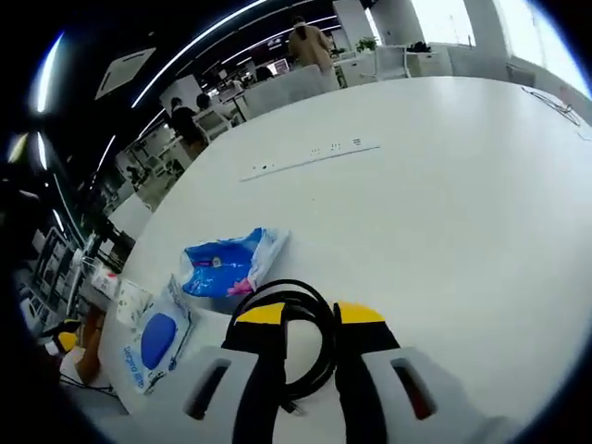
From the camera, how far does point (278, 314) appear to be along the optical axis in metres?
0.09

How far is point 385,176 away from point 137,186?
5548mm

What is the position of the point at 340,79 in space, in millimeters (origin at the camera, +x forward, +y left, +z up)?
(2238, -524, 1957)

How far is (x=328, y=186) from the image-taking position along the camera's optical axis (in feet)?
0.93

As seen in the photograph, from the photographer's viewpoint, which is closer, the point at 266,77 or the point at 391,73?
the point at 391,73

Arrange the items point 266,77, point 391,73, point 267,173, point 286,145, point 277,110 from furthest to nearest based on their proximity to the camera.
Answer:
point 266,77
point 391,73
point 277,110
point 286,145
point 267,173

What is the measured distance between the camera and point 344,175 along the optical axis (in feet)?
0.94

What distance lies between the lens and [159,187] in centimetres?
353.1

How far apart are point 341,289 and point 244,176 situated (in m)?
0.34

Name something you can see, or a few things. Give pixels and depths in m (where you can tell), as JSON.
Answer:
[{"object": "cable", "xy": [296, 289]}, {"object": "wipes pack", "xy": [153, 338]}, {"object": "blue packet", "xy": [227, 264], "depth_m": 0.210}, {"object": "flat socket strip", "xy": [310, 159], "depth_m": 0.358}]

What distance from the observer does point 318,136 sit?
42.1 cm

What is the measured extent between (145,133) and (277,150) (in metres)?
5.55

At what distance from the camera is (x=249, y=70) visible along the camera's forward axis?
12.222ft

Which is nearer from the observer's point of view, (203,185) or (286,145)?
(286,145)

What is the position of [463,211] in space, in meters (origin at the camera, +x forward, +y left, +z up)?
(0.168, -0.183, 0.007)

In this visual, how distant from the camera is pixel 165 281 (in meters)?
0.28

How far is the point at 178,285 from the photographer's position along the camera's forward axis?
8.90 inches

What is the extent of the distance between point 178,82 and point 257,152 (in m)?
5.43
